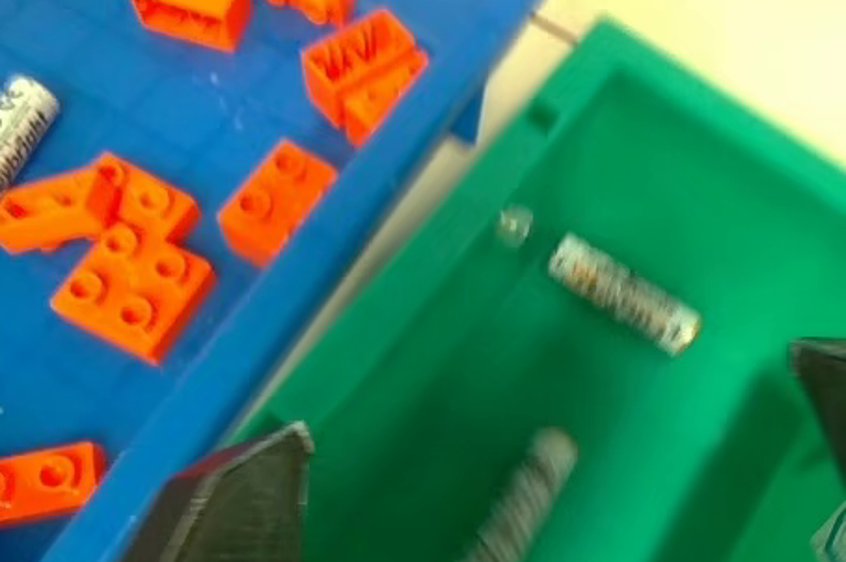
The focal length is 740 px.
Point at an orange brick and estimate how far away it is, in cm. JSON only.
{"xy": [34, 486], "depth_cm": 18.4}
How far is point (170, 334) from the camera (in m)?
0.205
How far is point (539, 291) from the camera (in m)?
0.239
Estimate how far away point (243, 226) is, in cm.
20.4
